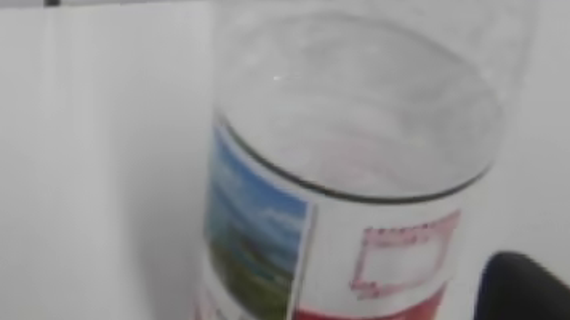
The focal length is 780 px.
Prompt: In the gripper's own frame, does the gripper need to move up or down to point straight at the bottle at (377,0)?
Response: down

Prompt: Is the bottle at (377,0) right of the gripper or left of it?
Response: right

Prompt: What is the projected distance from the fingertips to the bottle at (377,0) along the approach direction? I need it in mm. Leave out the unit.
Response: 379

